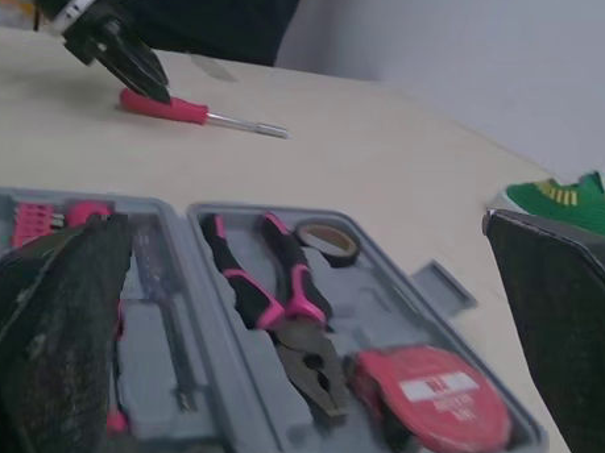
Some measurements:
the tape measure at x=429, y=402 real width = 58 mm
